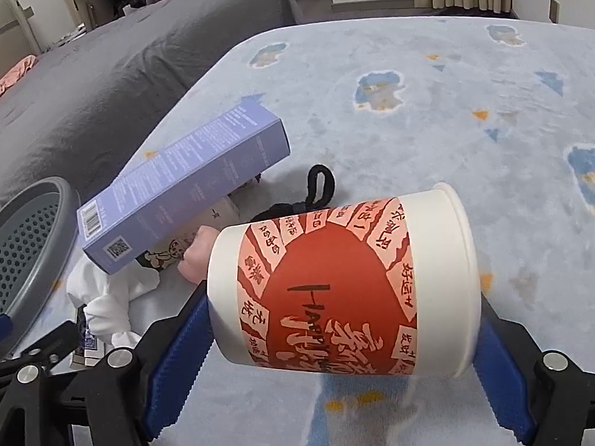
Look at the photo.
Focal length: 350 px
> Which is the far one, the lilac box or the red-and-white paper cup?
The lilac box.
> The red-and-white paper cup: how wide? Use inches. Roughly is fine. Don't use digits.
Two inches.
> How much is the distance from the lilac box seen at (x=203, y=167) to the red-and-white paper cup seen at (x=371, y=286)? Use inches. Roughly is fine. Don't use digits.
Six inches.
